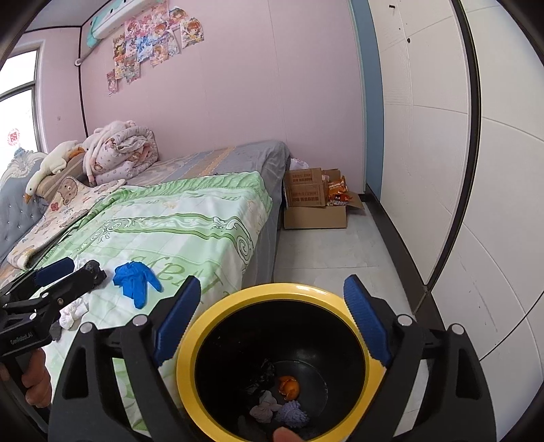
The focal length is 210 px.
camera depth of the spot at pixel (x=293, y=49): 113.5 centimetres
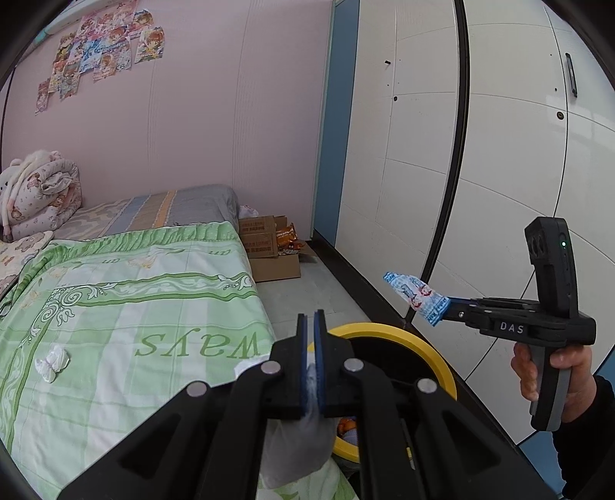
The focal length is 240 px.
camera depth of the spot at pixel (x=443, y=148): 66.7 centimetres
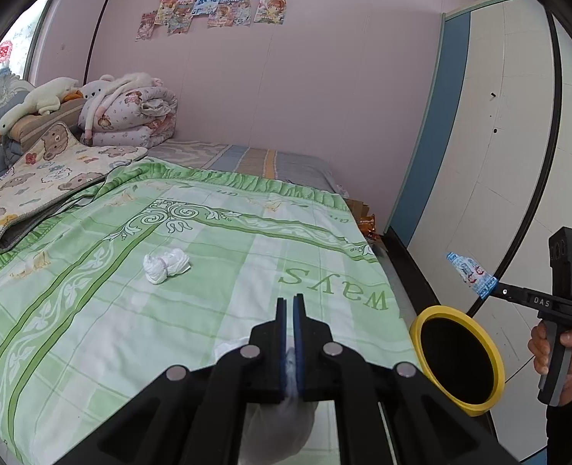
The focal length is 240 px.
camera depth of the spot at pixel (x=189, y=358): 24.0 centimetres
